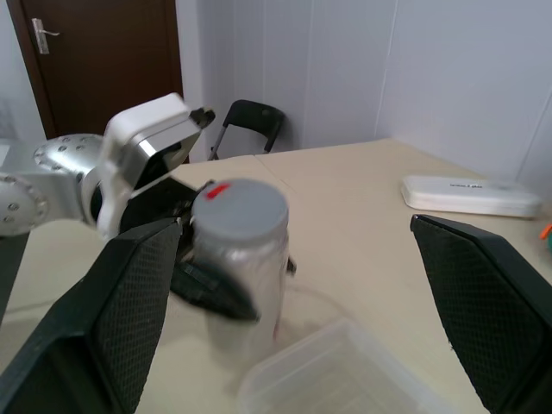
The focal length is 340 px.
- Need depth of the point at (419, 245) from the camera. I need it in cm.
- roughly 9.9 centimeters
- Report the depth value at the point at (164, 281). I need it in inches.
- roughly 3.4 inches
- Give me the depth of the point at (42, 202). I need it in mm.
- roughly 231 millimeters
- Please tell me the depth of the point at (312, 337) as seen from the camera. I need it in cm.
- roughly 29.4 centimeters
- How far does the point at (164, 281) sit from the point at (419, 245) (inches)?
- roughly 2.8 inches
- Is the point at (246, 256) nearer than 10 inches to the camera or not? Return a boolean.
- true
